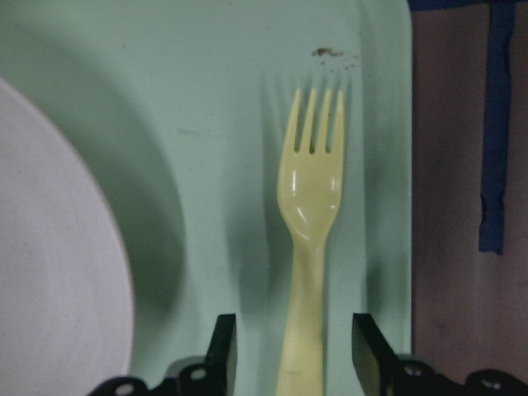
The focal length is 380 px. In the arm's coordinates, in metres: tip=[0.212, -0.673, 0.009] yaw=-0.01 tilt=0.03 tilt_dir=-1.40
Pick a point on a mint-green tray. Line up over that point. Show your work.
Mint-green tray: pixel (169, 92)
Where the gripper would land: (293, 335)
Error right in the picture ≈ -0.047 m
Error up in the picture ≈ 0.101 m
Picture right, in the arm's axes = (cos(yaw), sin(yaw)) = (cos(-0.01), sin(-0.01)) = (1.000, -0.010)
Picture up, in the arm's axes = (-sin(yaw), cos(yaw)) = (0.010, 1.000)
Move = error right × picture right + error up × picture up = -0.047 × (1.000, -0.010) + 0.101 × (0.010, 1.000) = (-0.046, 0.101) m
New position = tip + move = (0.212, -0.673) + (-0.046, 0.101) = (0.166, -0.572) m
Length of the move = √((-0.046)² + 0.101²) = 0.111 m
Lined up before moving (within 0.02 m)? 0.111 ≥ 0.02, so no
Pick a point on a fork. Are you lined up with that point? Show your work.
Fork: pixel (310, 169)
Where the gripper would land: (293, 335)
Error right in the picture ≈ 0.007 m
Error up in the picture ≈ 0.070 m
Picture right, in the arm's axes = (cos(yaw), sin(yaw)) = (cos(-0.01), sin(-0.01)) = (1.000, -0.010)
Picture up, in the arm's axes = (-sin(yaw), cos(yaw)) = (0.010, 1.000)
Move = error right × picture right + error up × picture up = 0.007 × (1.000, -0.010) + 0.070 × (0.010, 1.000) = (0.008, 0.070) m
New position = tip + move = (0.212, -0.673) + (0.008, 0.070) = (0.220, -0.603) m
Length of the move = √(0.008² + 0.070²) = 0.070 m
Lined up (within 0.02 m)? 0.070 ≥ 0.02, so no
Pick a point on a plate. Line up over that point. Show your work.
Plate: pixel (67, 311)
Where the gripper would land: (293, 335)
Error right in the picture ≈ -0.096 m
Error up in the picture ≈ 0.012 m
Picture right, in the arm's axes = (cos(yaw), sin(yaw)) = (cos(-0.01), sin(-0.01)) = (1.000, -0.010)
Picture up, in the arm's axes = (-sin(yaw), cos(yaw)) = (0.010, 1.000)
Move = error right × picture right + error up × picture up = -0.096 × (1.000, -0.010) + 0.012 × (0.010, 1.000) = (-0.096, 0.013) m
New position = tip + move = (0.212, -0.673) + (-0.096, 0.013) = (0.116, -0.660) m
Length of the move = √((-0.096)² + 0.013²) = 0.097 m
Lined up before moving (within 0.02 m)? 0.097 ≥ 0.02, so no
